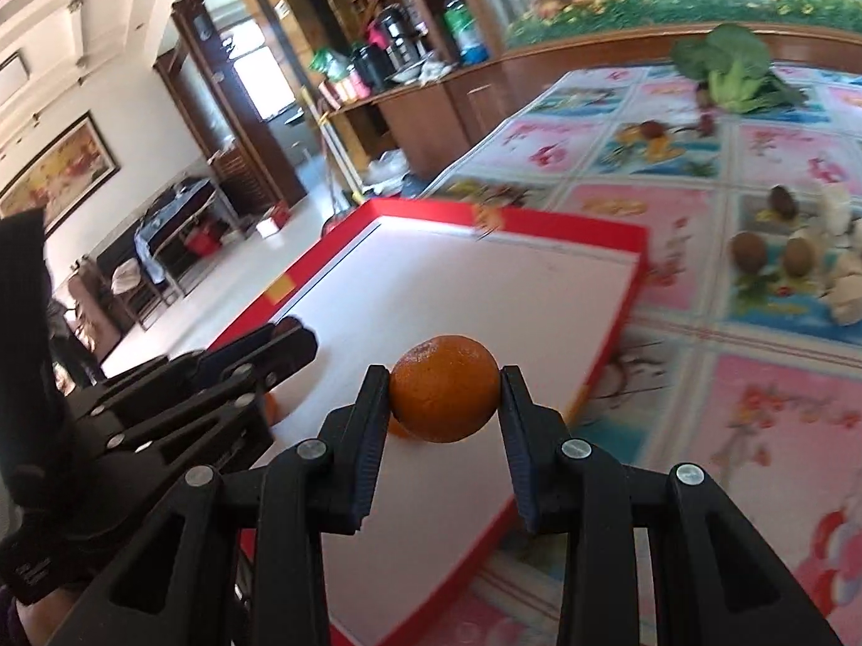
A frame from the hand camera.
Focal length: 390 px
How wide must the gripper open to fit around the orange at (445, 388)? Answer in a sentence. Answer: It's about 1.3 inches across.
